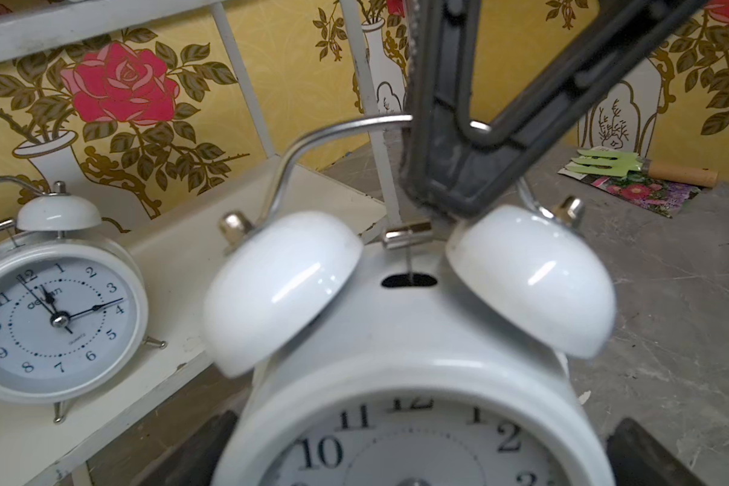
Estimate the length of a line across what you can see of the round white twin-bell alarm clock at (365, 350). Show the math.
True size ≈ 6.7 cm
Endpoints: (212, 352), (601, 348)
Size in the image = √((601 − 212)² + (352 − 348)²) = 389 px
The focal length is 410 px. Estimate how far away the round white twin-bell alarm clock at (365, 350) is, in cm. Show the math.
Distance from the camera = focal length × true size ÷ size in the image = 410 × 6.7 ÷ 389 = 7.1 cm
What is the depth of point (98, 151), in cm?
55.7
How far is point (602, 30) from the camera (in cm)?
6.5
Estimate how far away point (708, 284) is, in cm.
41.6
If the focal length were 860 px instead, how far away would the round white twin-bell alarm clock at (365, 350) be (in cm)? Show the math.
Distance from the camera = focal length × true size ÷ size in the image = 860 × 6.7 ÷ 389 = 14.8 cm
